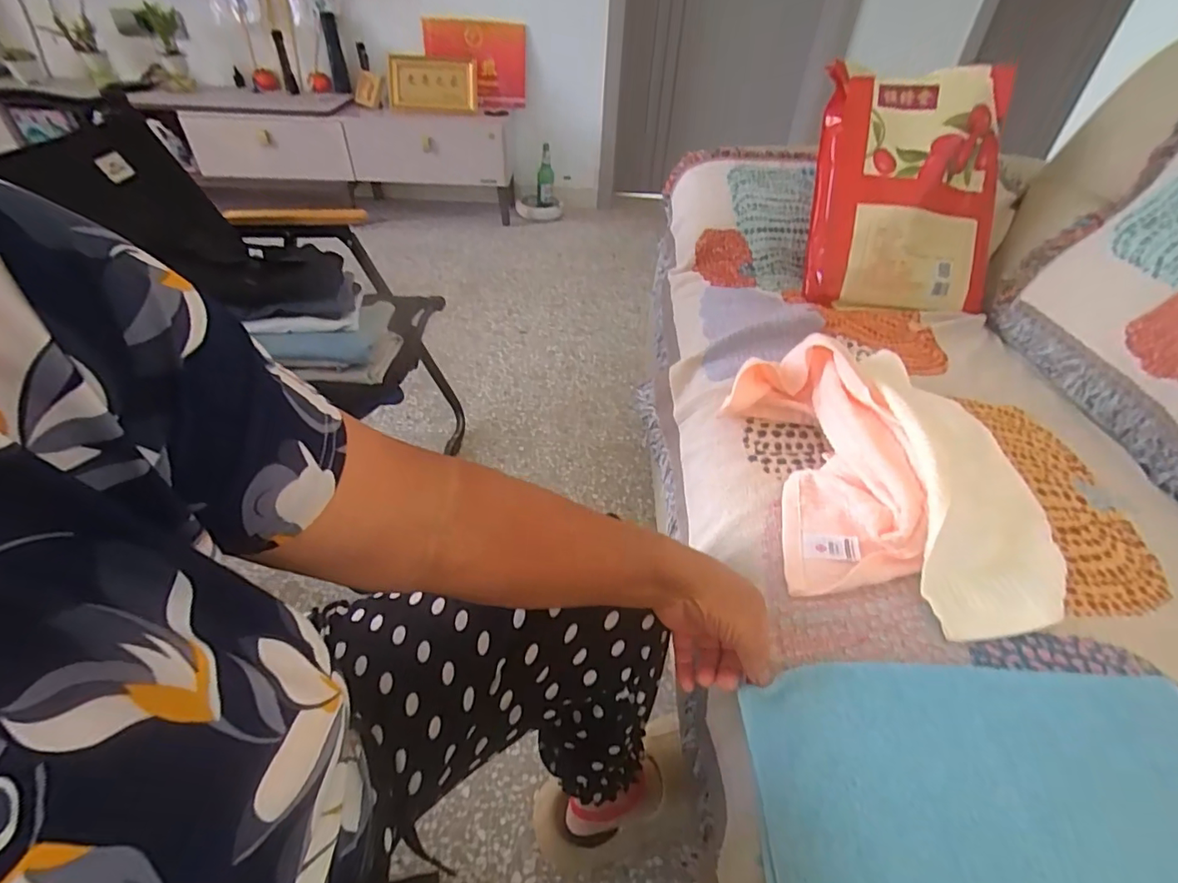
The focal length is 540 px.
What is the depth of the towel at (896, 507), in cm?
54.6
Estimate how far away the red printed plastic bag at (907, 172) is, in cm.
90.9
